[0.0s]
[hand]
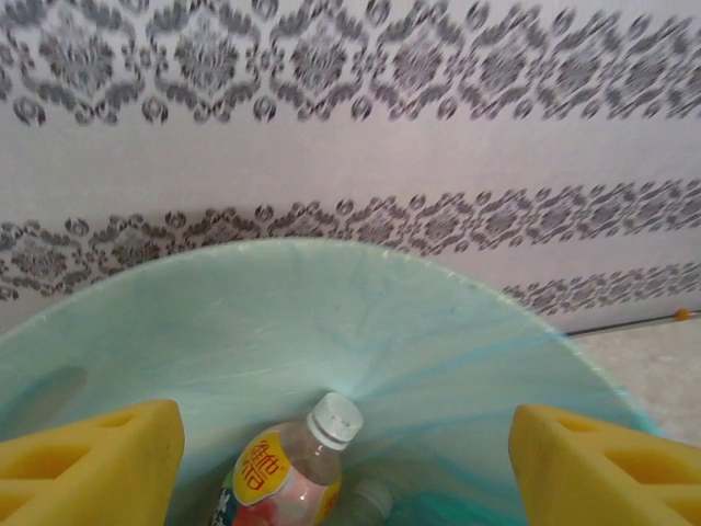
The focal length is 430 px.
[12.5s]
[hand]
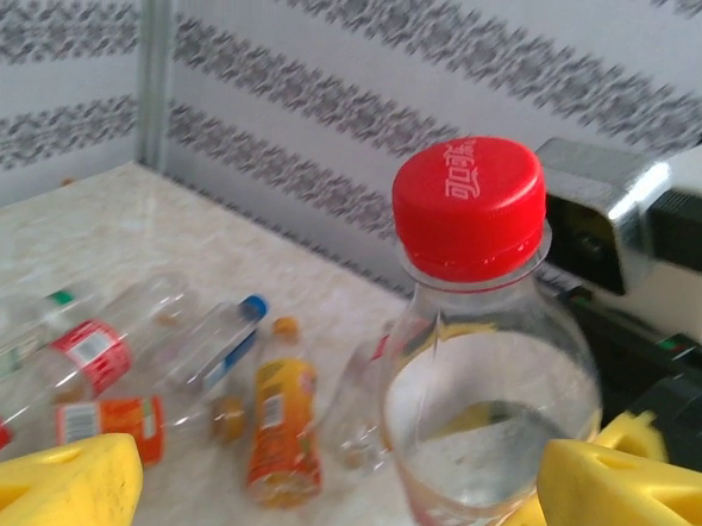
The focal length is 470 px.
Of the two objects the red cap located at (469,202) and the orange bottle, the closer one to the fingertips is the red cap.
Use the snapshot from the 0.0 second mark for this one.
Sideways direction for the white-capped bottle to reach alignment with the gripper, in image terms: right.
